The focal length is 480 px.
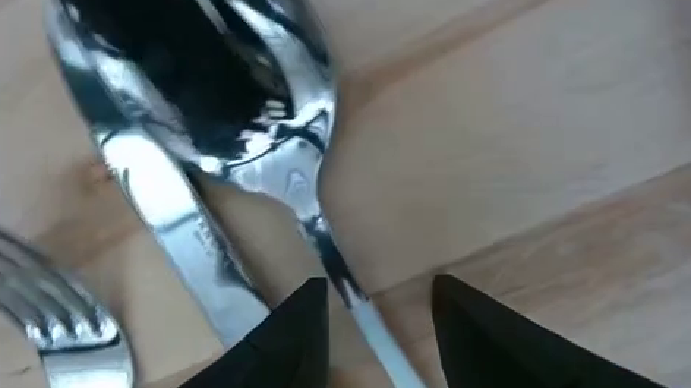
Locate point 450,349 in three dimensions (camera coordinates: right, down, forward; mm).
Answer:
(21, 31, 94)

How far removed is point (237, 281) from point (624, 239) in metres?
0.085

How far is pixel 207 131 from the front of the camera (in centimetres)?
9.8

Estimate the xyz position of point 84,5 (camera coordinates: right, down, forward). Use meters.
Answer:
(-0.052, -0.037, 0.092)

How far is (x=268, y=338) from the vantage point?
0.241 ft

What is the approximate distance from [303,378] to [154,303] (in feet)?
0.203

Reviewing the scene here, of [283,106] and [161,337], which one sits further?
[161,337]

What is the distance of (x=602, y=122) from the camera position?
9.7 cm

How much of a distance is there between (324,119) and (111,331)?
0.249 feet

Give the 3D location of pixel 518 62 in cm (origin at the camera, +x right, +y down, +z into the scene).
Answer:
(3.4, -2.6, 9.6)

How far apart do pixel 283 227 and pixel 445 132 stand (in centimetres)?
4.1

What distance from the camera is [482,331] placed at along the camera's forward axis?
0.078 m

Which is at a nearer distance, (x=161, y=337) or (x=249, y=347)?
(x=249, y=347)

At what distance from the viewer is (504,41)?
0.312 feet

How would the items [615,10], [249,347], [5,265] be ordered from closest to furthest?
[249,347] → [615,10] → [5,265]

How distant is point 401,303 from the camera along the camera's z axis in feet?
0.363

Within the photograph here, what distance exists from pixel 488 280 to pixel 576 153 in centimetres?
3.3

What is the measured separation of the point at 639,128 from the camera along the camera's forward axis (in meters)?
0.097

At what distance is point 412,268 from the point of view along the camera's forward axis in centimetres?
10.9

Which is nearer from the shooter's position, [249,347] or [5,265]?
[249,347]

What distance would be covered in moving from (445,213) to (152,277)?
0.235 feet

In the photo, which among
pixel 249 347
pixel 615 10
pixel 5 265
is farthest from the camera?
pixel 5 265

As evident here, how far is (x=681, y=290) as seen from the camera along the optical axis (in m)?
0.104
